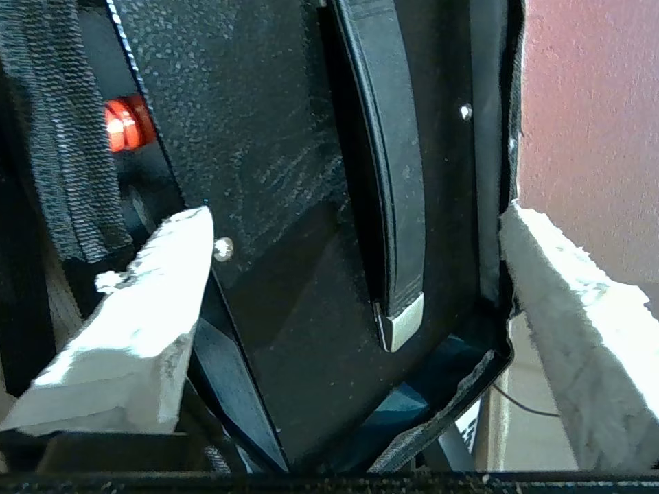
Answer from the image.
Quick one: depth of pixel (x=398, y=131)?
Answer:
Around 0.188 m.
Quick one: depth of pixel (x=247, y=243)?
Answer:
Around 0.172 m.
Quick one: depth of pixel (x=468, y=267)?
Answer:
Around 0.290 m.
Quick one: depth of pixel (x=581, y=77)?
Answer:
Around 0.386 m.
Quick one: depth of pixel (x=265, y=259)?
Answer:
Around 0.180 m.
